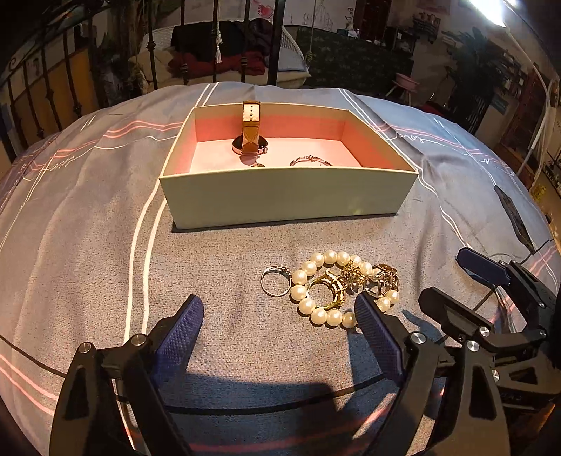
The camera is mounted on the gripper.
Query: Is the spot at pixel column 285, row 243 farther from the camera than the spot at pixel column 255, row 122?
Result: nope
Query: the depth at the spot at pixel column 182, row 242?
Result: 14.3 cm
Query: How far would I have to move to get from the spot at pixel column 285, row 243 to the spot at pixel column 354, row 269 in a straight line?
Result: 5.1 cm
Query: Work out how far the spot at pixel column 255, row 122 is from the spot at pixel column 226, row 193.
Result: 10.0 cm
Query: Out of the spot at pixel column 226, row 193 and the spot at pixel column 424, row 220, which is closer in?
Result: the spot at pixel column 226, row 193
Query: Could you estimate how far the spot at pixel column 353, row 94 is from the camera?
Result: 40.7 cm
